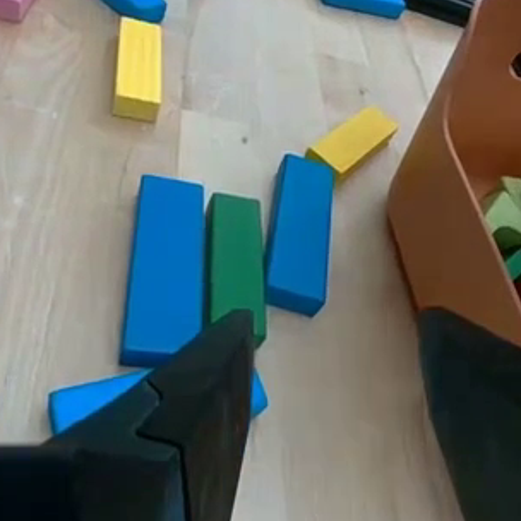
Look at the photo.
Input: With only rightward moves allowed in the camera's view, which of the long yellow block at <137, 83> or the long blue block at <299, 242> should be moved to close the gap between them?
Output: The long yellow block.
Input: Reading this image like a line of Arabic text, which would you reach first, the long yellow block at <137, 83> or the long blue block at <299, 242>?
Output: The long blue block.
